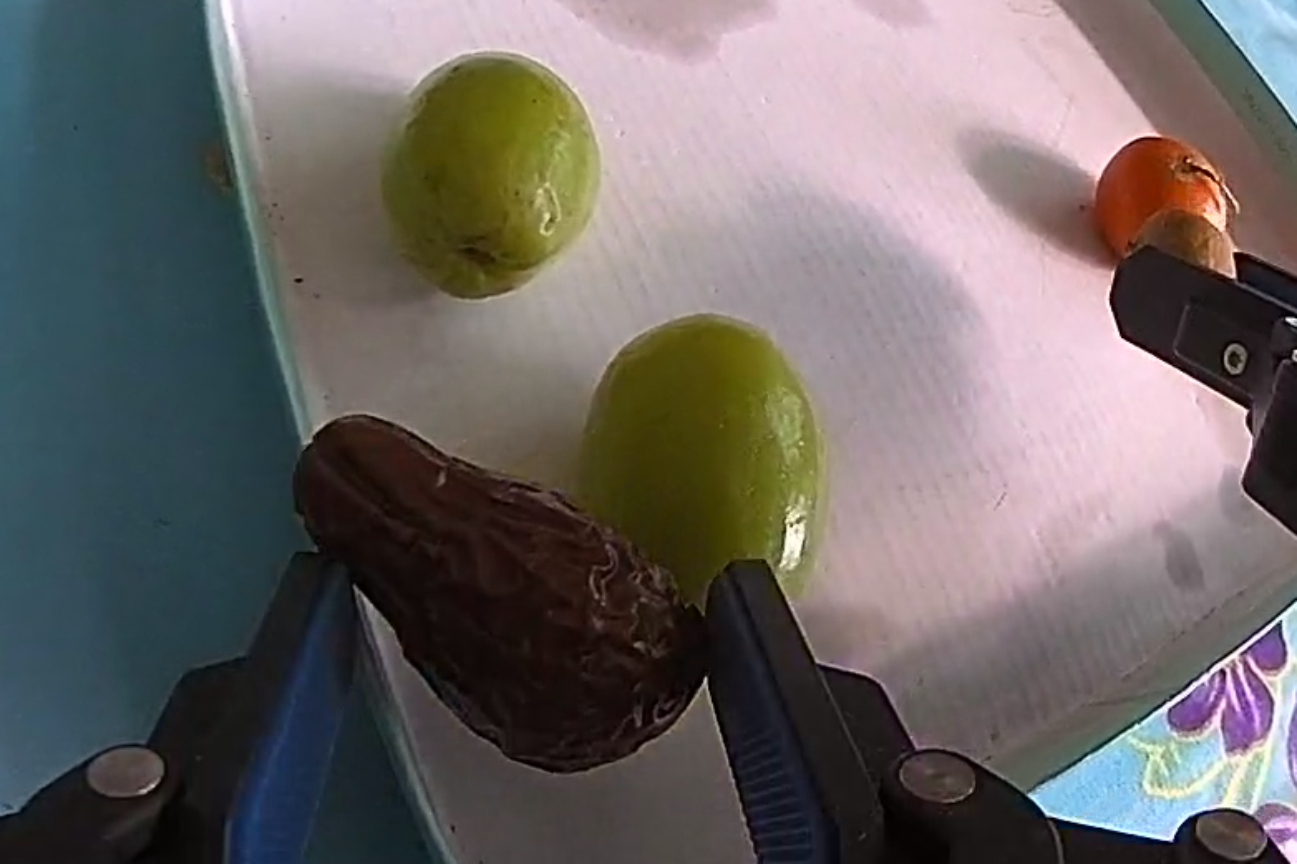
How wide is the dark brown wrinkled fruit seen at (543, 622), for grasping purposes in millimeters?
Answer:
25 millimetres
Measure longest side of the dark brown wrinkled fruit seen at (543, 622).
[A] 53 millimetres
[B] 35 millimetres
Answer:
A
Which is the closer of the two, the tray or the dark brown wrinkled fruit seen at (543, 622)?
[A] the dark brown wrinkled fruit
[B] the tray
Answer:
A
